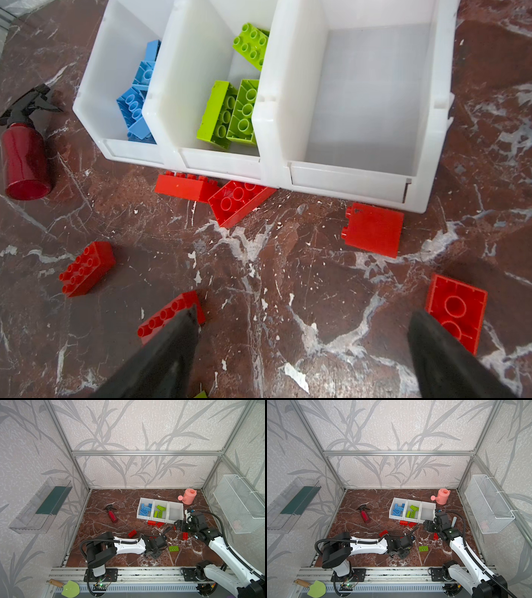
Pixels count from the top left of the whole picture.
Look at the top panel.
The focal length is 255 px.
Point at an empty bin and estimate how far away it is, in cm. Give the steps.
Pixel: (350, 180)
Edge pixels: (268, 50), (449, 82)
Apparent span = sqrt((449 - 268)^2 + (82 - 50)^2) = 184 px
Actual span: about 13.0 cm
Depth = focal length * actual span / apparent span = 255 * 13.0 / 184 = 18.0 cm
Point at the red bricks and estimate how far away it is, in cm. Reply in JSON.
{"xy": [375, 229], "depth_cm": 19.3}
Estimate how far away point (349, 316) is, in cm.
21.5
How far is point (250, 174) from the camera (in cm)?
23.5
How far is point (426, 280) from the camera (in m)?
0.202
